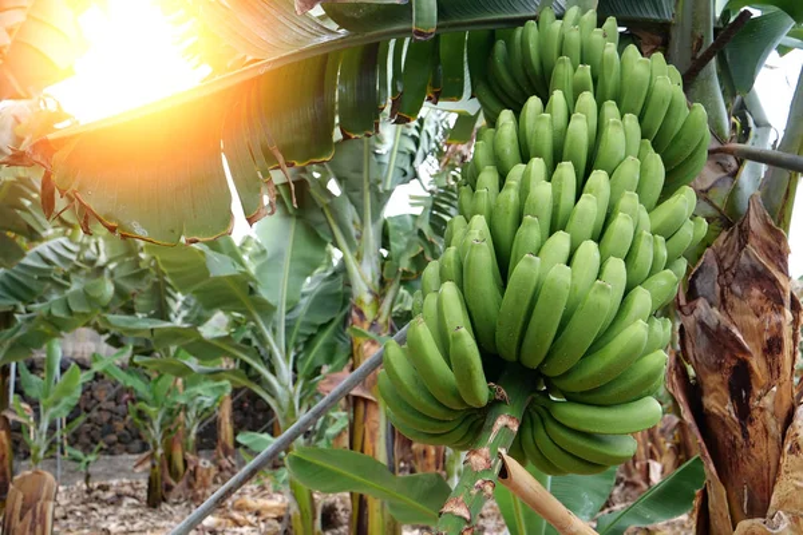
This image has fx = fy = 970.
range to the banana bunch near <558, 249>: 1.3 m
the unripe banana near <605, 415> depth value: 1.3 m
